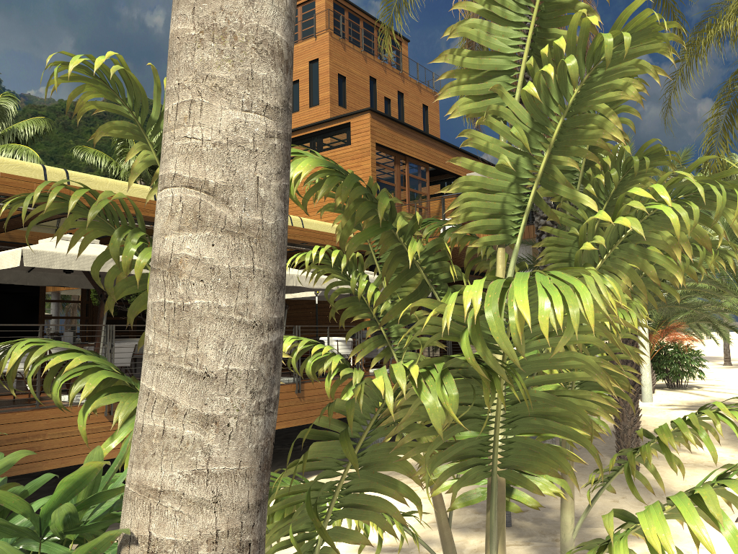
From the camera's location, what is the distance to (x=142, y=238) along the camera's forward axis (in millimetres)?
3041

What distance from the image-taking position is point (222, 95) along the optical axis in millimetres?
1818

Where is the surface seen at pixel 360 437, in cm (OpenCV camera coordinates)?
(-4, 82, 303)

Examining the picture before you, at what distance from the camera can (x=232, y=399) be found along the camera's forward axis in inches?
68.3

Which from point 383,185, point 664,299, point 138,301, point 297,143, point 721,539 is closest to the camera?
point 138,301

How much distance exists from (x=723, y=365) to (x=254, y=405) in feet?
176

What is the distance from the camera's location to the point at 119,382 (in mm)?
3688

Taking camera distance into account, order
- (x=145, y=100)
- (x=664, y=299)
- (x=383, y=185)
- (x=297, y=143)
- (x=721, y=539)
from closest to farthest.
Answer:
(x=145, y=100), (x=664, y=299), (x=721, y=539), (x=383, y=185), (x=297, y=143)

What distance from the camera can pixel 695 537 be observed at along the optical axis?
2347 mm

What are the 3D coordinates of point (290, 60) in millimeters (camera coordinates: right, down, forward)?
(-246, -637, 1990)

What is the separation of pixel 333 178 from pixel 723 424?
708 inches

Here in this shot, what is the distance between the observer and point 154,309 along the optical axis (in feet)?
5.86

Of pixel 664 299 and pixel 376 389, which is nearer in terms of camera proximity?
pixel 376 389

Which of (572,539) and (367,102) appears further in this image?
(367,102)

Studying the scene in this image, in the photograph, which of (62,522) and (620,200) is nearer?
(62,522)

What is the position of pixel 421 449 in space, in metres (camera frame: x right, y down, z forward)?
(0.25, 0.88, 3.07)

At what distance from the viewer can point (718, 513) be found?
230 centimetres

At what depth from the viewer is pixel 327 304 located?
715 inches

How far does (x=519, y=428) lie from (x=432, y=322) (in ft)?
2.66

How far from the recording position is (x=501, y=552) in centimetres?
321

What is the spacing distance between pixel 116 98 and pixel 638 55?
266 cm

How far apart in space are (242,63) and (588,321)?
1.27 metres

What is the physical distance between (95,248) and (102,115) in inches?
1329
